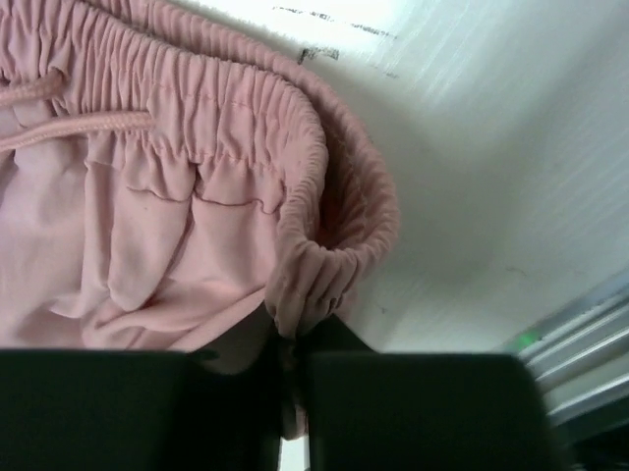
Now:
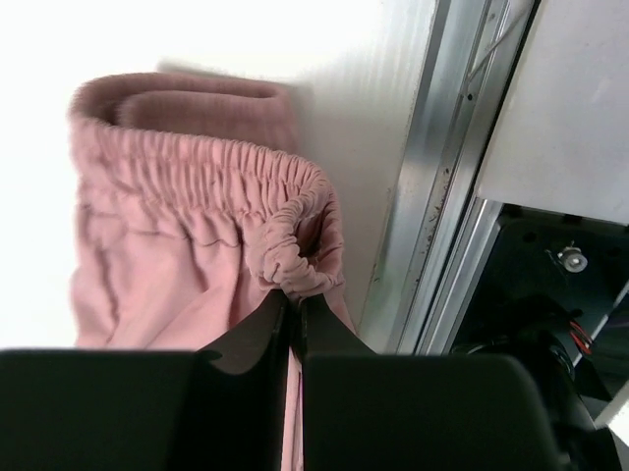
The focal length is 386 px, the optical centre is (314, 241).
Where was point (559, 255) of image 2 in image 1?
moved
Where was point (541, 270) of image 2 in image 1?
moved
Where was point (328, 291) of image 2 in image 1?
moved
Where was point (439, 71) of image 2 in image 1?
out of view
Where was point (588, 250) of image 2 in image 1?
moved
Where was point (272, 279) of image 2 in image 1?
moved
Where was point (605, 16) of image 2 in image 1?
out of view
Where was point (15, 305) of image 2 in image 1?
out of view
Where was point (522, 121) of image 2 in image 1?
out of view
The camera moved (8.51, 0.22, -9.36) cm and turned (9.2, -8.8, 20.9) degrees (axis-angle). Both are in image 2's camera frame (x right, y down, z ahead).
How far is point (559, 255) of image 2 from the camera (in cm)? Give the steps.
Same point in image 1: it moved, so can't triangulate
Depth by eye ≈ 19.7 cm
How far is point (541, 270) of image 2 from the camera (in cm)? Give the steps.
Same point in image 1: it moved, so can't triangulate
Depth by eye ≈ 20.2 cm
